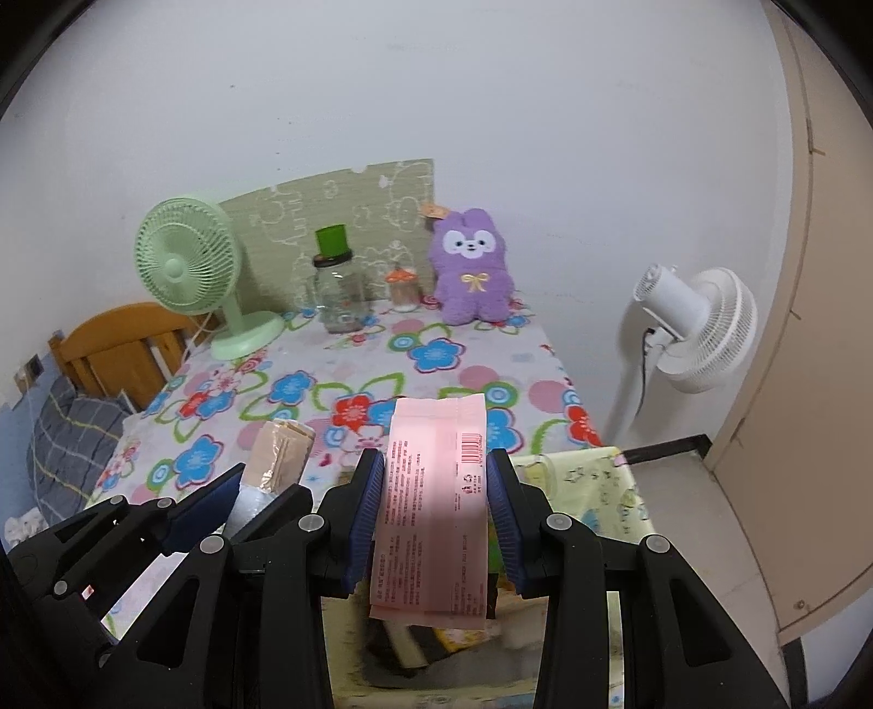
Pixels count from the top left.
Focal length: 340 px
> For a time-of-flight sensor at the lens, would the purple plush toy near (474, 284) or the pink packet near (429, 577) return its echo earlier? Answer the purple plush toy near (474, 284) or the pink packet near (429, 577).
The pink packet
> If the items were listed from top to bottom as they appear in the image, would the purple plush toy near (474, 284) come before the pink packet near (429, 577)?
Yes
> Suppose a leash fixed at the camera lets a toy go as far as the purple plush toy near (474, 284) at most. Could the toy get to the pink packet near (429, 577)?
Yes
